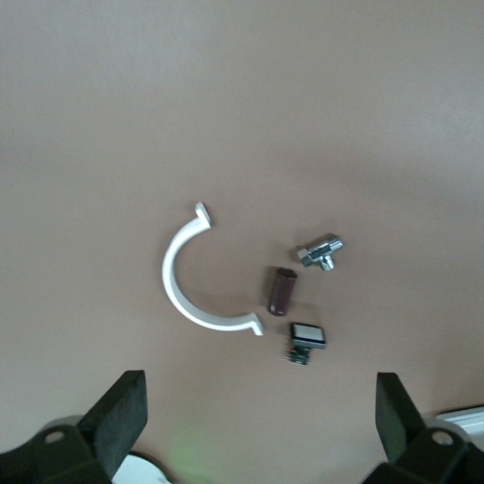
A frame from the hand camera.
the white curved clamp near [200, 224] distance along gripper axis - 12.9in
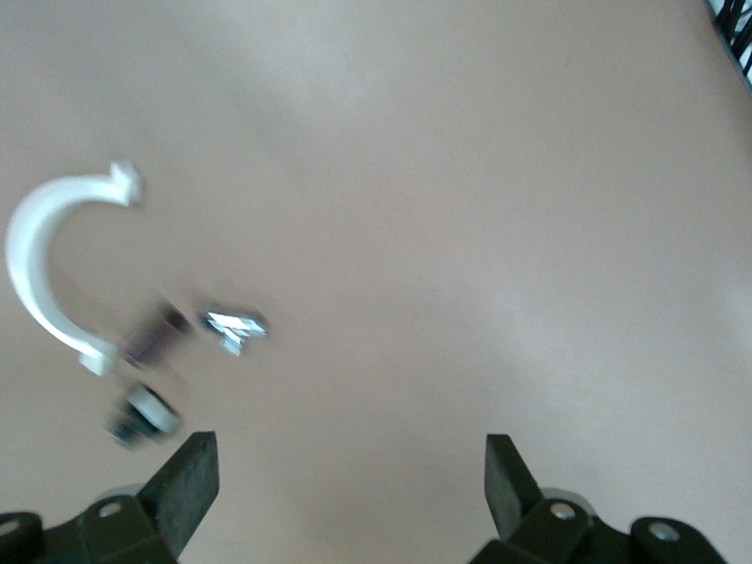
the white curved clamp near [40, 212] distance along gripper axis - 10.1in
